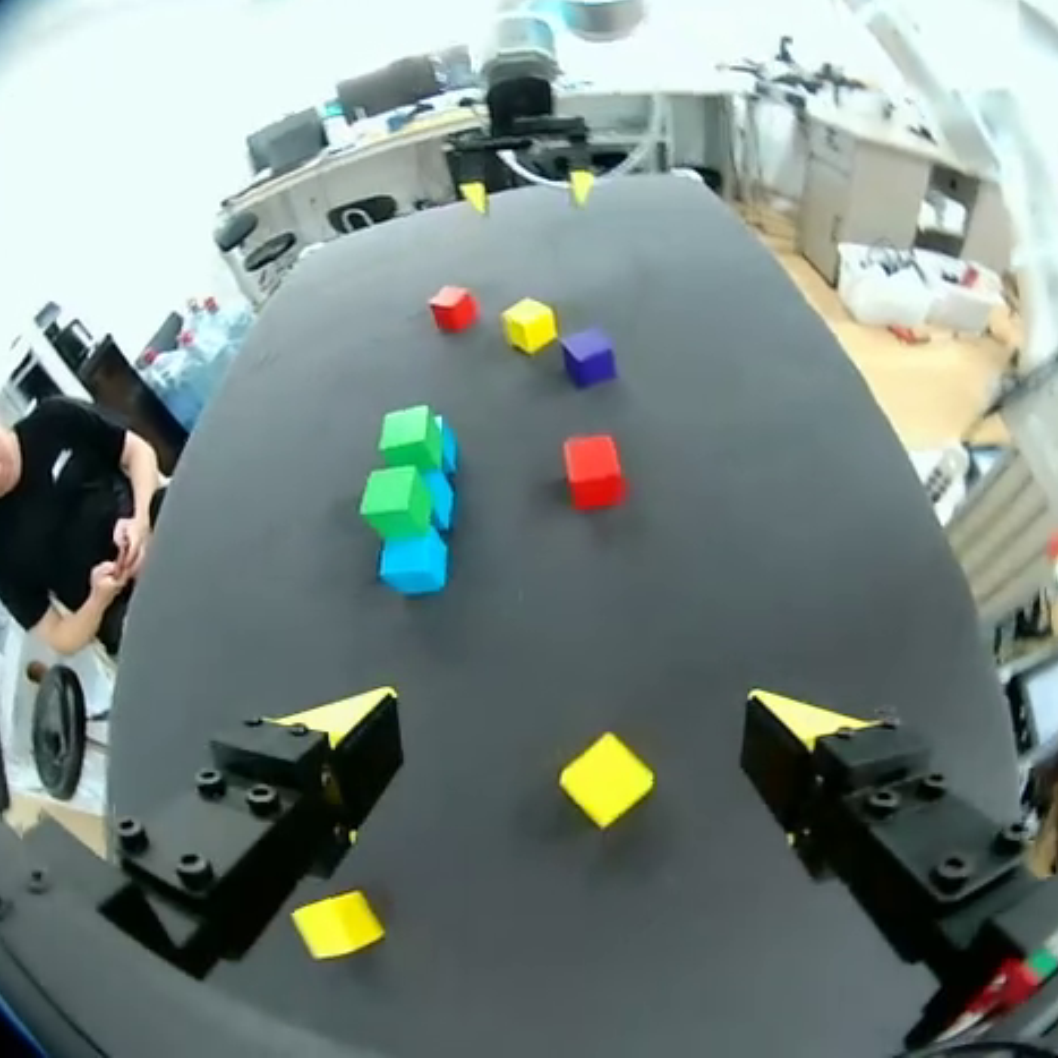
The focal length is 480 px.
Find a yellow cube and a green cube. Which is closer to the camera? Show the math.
Yellow cube: pixel (606, 780), depth ≈ 18.9 cm
Green cube: pixel (395, 508), depth ≈ 24.4 cm
Comparison: 18.9 < 24.4
Answer: yellow cube
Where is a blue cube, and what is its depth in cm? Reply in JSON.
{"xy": [415, 565], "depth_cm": 25.8}
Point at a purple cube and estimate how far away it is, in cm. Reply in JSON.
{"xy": [585, 350], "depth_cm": 33.6}
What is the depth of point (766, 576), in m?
0.259
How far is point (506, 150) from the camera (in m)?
0.383
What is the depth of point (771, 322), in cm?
38.1
